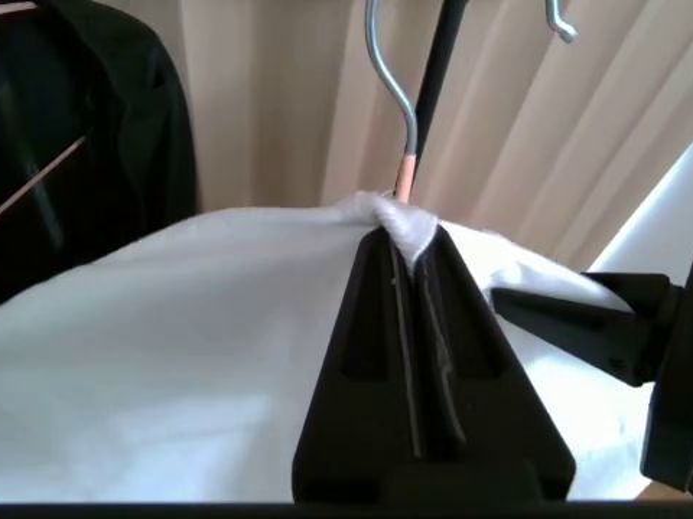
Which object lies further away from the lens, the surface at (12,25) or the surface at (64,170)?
The surface at (64,170).
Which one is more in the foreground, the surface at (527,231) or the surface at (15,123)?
The surface at (15,123).
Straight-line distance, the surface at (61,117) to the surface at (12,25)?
0.077 m.
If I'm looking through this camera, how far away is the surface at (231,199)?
0.808 m.
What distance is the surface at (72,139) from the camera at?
0.413 m.
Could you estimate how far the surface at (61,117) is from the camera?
0.402 m.
